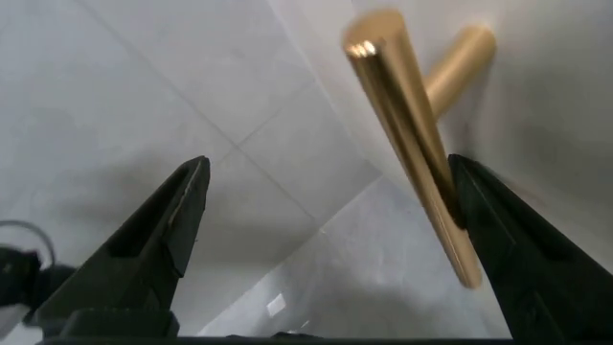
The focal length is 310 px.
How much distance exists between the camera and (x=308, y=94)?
62.9 centimetres

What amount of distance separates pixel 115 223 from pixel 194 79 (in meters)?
0.337

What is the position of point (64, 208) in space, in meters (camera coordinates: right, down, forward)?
(-0.437, 0.068, 0.565)

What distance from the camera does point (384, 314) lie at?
27.07 inches

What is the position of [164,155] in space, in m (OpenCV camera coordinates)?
(-0.263, -0.029, 0.583)

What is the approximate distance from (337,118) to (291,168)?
5.97 inches

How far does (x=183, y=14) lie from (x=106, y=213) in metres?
0.398

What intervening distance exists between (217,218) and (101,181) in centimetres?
24.6

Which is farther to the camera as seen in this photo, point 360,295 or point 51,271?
point 360,295

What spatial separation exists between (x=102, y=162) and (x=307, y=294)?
579 millimetres

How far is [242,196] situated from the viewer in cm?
71.2

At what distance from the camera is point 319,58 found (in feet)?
1.749

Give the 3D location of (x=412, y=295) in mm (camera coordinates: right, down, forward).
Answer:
(225, 264, 663)

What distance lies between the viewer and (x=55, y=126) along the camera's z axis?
48.9cm

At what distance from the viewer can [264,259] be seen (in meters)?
0.872

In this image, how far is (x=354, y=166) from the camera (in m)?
0.793

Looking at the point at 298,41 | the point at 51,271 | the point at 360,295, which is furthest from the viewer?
the point at 360,295

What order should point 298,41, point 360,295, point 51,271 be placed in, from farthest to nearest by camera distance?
point 360,295 > point 298,41 > point 51,271

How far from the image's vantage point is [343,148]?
74.5 cm

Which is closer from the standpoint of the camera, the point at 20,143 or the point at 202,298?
the point at 20,143

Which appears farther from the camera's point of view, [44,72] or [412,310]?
[412,310]

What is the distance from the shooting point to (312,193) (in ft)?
2.582

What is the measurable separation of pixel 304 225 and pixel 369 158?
0.818ft
